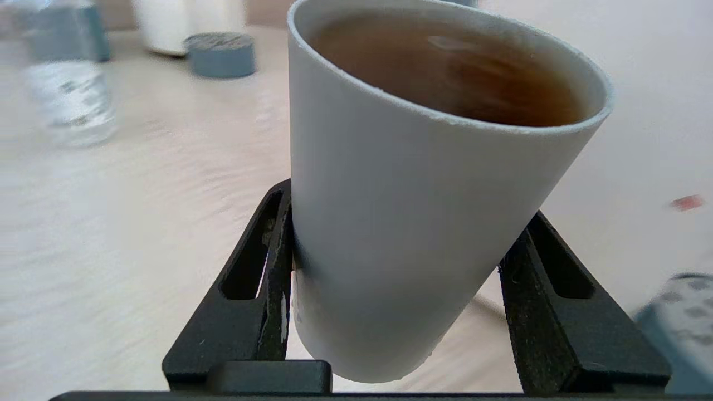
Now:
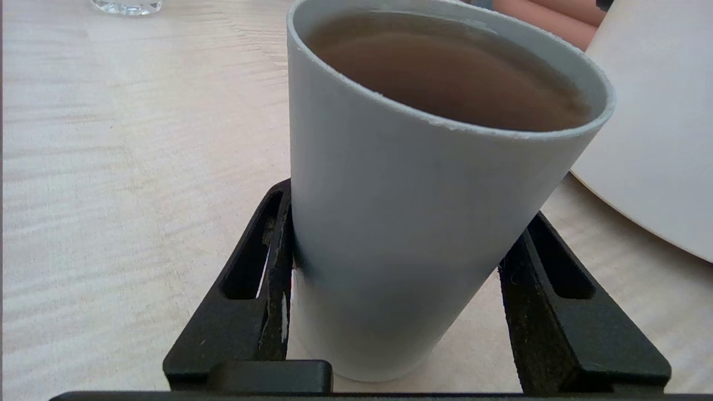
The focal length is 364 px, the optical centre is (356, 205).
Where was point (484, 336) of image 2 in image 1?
out of view
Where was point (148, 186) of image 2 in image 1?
[99, 316]
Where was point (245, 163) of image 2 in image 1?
[176, 282]
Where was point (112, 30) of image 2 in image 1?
[70, 164]
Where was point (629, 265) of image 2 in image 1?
[468, 328]
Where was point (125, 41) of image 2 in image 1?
[81, 174]
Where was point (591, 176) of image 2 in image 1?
hidden
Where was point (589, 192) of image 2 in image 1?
hidden
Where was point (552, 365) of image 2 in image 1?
on the gripper
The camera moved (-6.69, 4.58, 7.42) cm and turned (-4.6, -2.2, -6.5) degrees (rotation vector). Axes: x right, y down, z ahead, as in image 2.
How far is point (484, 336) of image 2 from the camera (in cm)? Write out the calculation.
Match in image 1: out of view, so can't triangulate
Depth by eye ≈ 15.2 cm
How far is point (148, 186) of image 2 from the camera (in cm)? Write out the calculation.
Match in image 1: (99, 316)
Lens distortion: small
With the camera's turn undone = (99, 316) rotated by (4.6, 2.2, 6.5) degrees = (115, 255)
Shift in y = 255 - 186 = 69 px
Pixels from centre = 255 - 205 = 50 px
Depth = (focal length · move down - pixels from centre · move ahead) / shift = (364 · 4.58 - 50 · 7.42) / 69 = (1667.12 - 371) / 69 = 1296.12 / 69 = 18.8 cm
